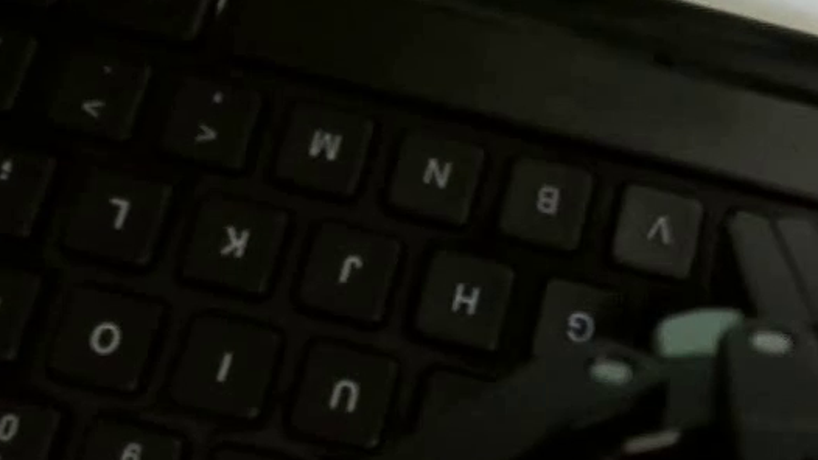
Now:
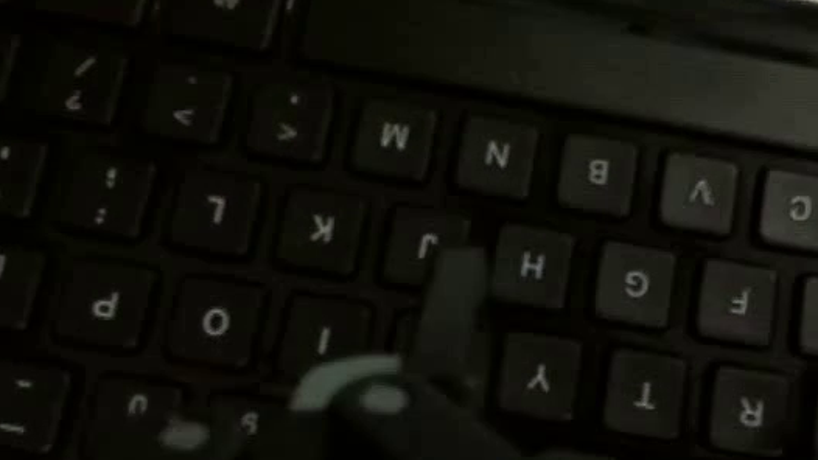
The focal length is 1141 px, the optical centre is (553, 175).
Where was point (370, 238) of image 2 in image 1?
[289, 257]
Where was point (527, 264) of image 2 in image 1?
[460, 298]
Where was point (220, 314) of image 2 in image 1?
[110, 329]
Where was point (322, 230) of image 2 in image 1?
[235, 244]
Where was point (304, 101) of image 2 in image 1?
[228, 101]
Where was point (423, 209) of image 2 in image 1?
[351, 228]
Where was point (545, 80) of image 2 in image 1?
[497, 95]
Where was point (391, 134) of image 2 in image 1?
[321, 143]
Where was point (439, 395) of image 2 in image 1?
on the gripper
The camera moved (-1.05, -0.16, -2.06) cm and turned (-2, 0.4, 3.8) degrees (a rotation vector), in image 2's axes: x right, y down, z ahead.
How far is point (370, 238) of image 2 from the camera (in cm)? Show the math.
Match in image 1: (289, 257)
Lens distortion: small
Without the rotation = (289, 257) rotated by (2, -0.4, -3.8) degrees = (286, 235)
Shift in x = 286 − 370 = -84 px
Pixels from centre = 286 − 553 = -267 px
Depth = (focal length × move right − pixels from centre × move ahead) / shift = (1141 × (-1.05) − (-267) × (-2.06)) / (-84) = (-1198.05 − 550.02) / (-84) = -1748.07 / (-84) = 20.8 cm
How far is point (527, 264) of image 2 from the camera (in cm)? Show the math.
Match in image 1: (460, 298)
Lens distortion: small
Without the rotation = (460, 298) rotated by (2, -0.4, -3.8) degrees = (459, 264)
Shift in x = 459 − 527 = -68 px
Pixels from centre = 459 − 553 = -94 px
Depth = (focal length × move right − pixels from centre × move ahead) / shift = (1141 × (-1.05) − (-94) × (-2.06)) / (-68) = (-1198.05 − 193.64) / (-68) = -1391.69 / (-68) = 20.5 cm
